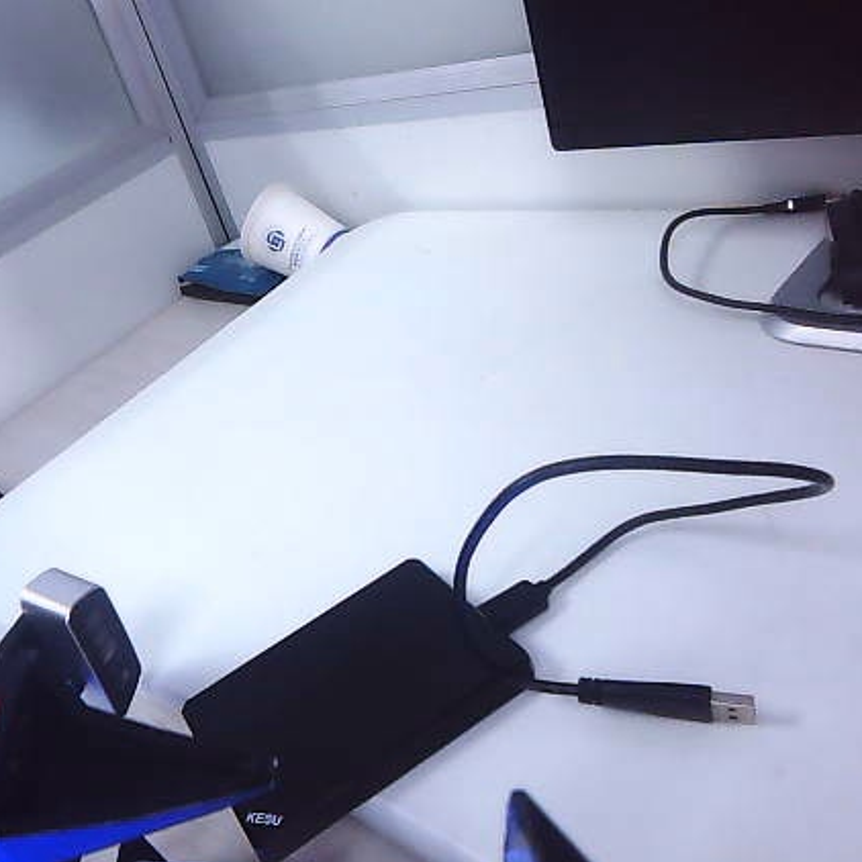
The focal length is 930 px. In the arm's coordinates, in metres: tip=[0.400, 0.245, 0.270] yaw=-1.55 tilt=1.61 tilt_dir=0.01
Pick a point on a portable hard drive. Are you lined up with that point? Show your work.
Portable hard drive: at (366, 701)
Spot straight below the gripper: below the picture
Gap right in the picture ≈ -0.022 m
Gap up in the picture ≈ 0.190 m
Picture right, in the arm's axes = (cos(yaw), sin(yaw)) = (cos(-1.55), sin(-1.55)) = (0.021, -1.000)
Picture up, in the arm's axes = (-sin(yaw), cos(yaw)) = (1.000, 0.021)
Move = gap right × picture right + gap up × picture up = -0.022 × (0.021, -1.000) + 0.190 × (1.000, 0.021) = (0.190, 0.026) m
Goal = tip + move = (0.400, 0.245) + (0.190, 0.026) = (0.590, 0.271) m
Length of the move = √(0.190² + 0.026²) = 0.192 m
Lined up (within 0.02 m)? 0.192 ≥ 0.02, so no
